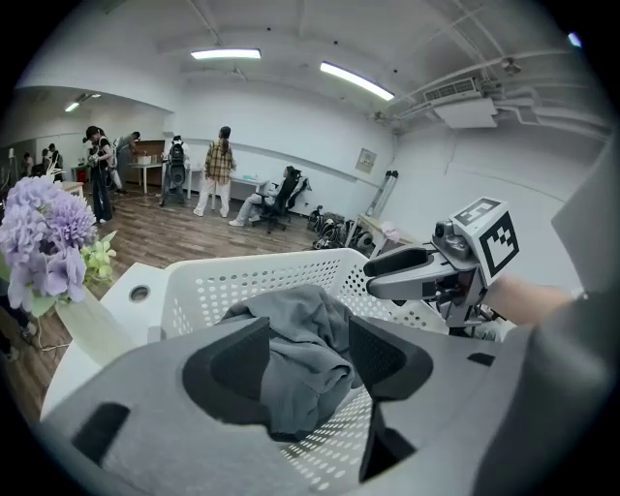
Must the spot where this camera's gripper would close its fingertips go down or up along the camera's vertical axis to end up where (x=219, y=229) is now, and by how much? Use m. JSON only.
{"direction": "up", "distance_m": 0.361}

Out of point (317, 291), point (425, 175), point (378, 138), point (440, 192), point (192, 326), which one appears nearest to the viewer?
point (192, 326)

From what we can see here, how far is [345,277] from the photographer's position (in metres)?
0.34

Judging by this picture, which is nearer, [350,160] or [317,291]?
[317,291]

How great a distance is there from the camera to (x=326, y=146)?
10.106 ft

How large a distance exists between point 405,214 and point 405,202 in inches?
10.97

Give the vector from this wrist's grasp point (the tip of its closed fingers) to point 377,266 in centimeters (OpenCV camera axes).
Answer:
(9.5, -2.5, 9.8)

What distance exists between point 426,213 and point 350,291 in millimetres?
2830

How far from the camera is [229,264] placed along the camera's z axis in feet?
0.64

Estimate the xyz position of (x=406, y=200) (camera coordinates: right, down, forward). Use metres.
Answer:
(2.084, -1.032, 2.727)

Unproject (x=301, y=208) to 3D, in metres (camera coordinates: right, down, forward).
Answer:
(-0.200, -1.026, 3.739)

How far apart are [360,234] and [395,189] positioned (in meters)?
1.45

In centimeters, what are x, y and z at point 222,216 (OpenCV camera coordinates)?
(-169.4, -61.3, 257.0)

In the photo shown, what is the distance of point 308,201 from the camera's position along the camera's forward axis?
367.3 cm

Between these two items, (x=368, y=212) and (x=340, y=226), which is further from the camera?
(x=368, y=212)

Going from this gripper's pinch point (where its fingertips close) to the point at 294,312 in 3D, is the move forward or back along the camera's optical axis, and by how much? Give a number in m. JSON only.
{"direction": "forward", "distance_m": 0.105}

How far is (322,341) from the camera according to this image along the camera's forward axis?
20.0 centimetres

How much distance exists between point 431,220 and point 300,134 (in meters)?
3.27

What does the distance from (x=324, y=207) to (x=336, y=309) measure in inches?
146.52

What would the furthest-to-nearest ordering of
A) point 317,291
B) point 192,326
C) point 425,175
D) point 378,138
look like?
1. point 378,138
2. point 425,175
3. point 317,291
4. point 192,326

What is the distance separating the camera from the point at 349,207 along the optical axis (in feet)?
12.64

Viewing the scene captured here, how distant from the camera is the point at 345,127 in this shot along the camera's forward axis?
113.56 inches

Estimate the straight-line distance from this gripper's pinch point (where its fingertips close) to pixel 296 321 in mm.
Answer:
117

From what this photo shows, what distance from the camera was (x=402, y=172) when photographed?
2.91 metres

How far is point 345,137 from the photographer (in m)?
3.00

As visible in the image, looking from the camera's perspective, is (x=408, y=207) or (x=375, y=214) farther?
(x=375, y=214)

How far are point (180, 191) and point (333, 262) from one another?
12.949 ft
